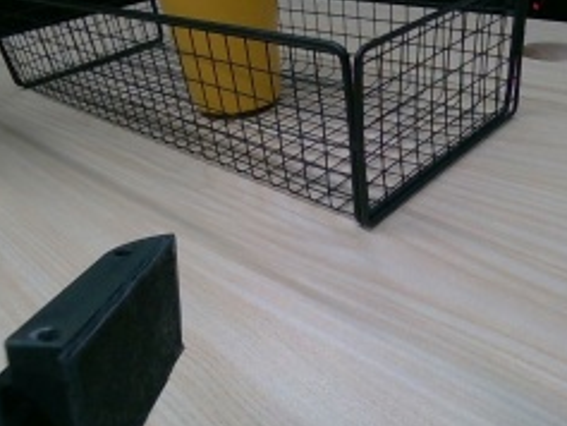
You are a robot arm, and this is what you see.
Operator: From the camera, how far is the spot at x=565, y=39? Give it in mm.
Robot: I'd say 405mm.
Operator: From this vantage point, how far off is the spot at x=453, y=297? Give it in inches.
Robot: Its depth is about 7.2in.
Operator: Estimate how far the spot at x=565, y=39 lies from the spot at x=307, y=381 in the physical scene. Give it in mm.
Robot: Best guess: 381mm.
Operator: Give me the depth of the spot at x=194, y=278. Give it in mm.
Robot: 215mm or so.
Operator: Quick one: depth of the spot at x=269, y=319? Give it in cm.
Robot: It's about 18.9cm away.
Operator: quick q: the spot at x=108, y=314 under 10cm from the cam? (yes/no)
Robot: Yes
